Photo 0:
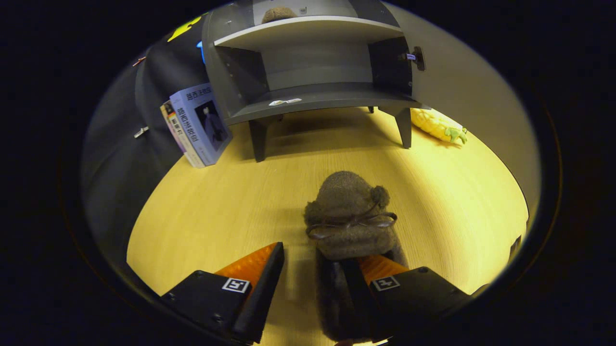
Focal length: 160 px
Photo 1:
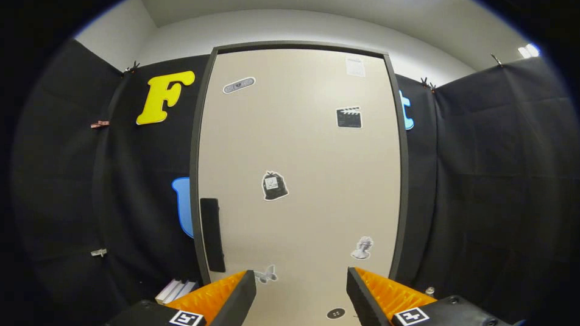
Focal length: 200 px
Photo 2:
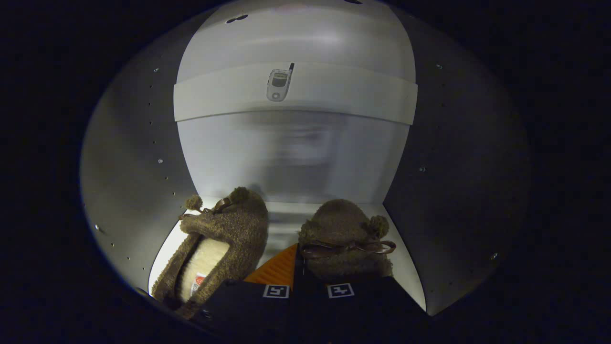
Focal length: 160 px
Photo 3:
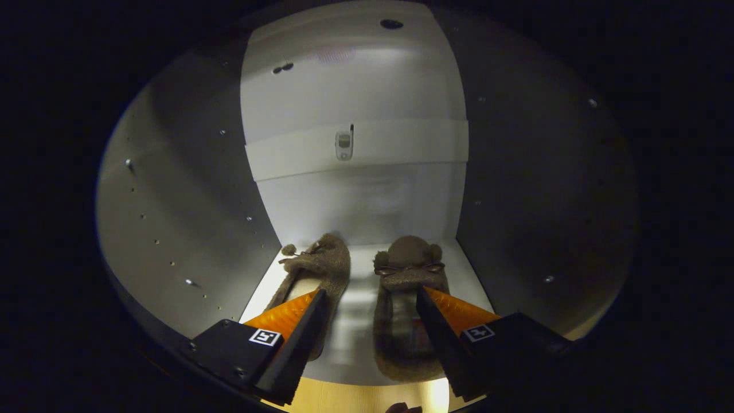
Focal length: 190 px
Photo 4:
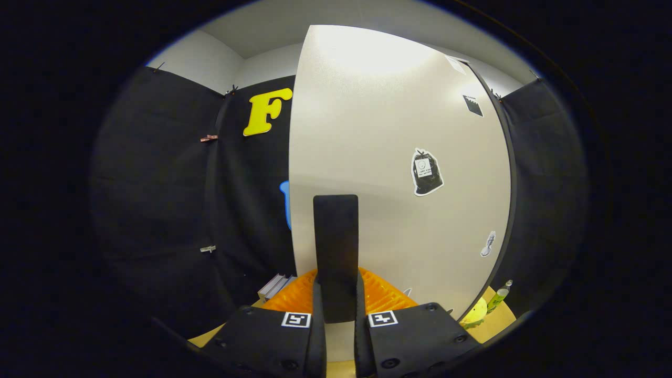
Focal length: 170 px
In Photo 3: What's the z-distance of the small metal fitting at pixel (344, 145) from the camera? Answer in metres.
0.25
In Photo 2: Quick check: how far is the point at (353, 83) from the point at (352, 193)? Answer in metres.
0.18
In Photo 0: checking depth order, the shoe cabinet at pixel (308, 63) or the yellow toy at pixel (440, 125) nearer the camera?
yellow toy
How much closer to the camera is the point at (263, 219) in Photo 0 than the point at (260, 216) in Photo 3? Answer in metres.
0.05
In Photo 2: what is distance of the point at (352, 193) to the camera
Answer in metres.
0.24
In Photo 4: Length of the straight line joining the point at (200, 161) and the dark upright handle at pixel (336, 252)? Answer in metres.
1.07
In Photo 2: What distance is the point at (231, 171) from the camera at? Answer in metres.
0.21
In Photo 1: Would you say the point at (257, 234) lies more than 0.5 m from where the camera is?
No
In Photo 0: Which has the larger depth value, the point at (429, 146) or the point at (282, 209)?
point at (429, 146)
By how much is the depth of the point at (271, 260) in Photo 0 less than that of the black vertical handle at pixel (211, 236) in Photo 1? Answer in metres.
0.20
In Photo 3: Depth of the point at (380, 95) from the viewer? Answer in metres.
0.21
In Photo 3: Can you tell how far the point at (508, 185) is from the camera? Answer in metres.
0.16
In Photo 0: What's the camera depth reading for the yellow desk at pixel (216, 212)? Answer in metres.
0.26
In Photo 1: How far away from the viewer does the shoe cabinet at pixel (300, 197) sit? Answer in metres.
0.32
